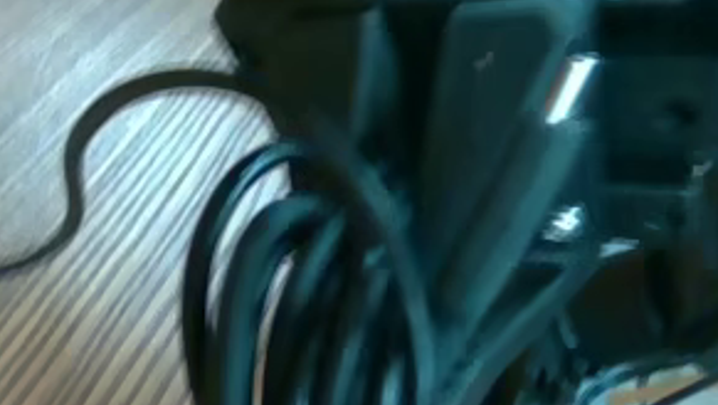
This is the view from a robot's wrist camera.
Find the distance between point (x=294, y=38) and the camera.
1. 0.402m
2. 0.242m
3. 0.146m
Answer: 3. 0.146m
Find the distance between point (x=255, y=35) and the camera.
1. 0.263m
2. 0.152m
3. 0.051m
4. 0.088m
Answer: 2. 0.152m
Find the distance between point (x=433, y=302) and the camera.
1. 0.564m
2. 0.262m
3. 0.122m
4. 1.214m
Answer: 3. 0.122m
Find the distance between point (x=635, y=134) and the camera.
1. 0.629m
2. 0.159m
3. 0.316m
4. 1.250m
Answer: 2. 0.159m
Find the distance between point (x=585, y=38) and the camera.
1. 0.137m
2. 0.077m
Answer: 1. 0.137m
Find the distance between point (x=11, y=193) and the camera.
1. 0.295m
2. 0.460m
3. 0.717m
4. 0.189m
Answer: 1. 0.295m
